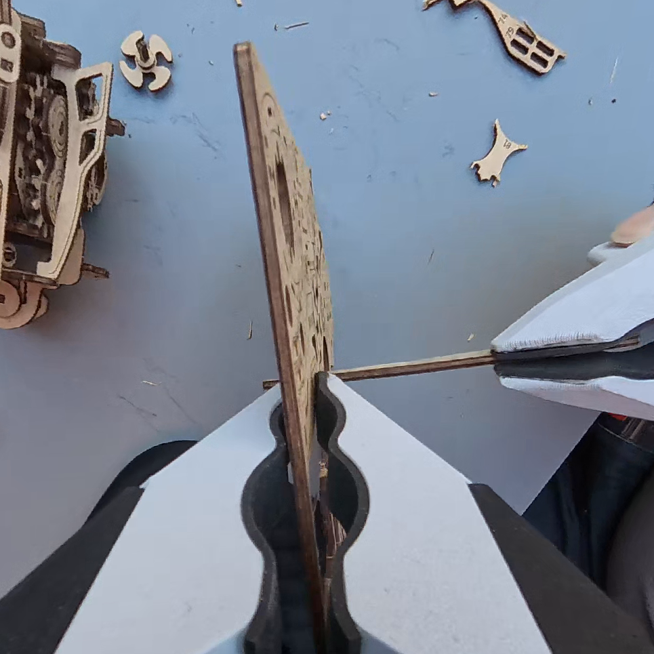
in the picture how much farther away the spot at pixel (234, 184) is than the thin wooden strip at (409, 366)
Measure in inches.
Answer:
3.4
in the picture how much farther away the spot at pixel (493, 8) is than the spot at pixel (455, 637)
Measure in inches.
Answer:
8.5
in the picture how much farther away the spot at pixel (461, 21) is than the spot at pixel (624, 642)
Measure in inches.
Answer:
8.5
in the picture how much farther away the spot at pixel (57, 383) is than the spot at pixel (76, 135)
Measure in inches.
Answer:
2.2
How far from the spot at pixel (455, 637) is the thin wooden strip at (409, 366) (inches)?
Answer:
4.7
how far away is the spot at pixel (461, 21) from the spot at pixel (493, 8)
Measure in inches.
Answer:
0.6
how far is the spot at pixel (624, 642) from the spot at pixel (76, 135) in real life
Measure in inches.
Answer:
8.4
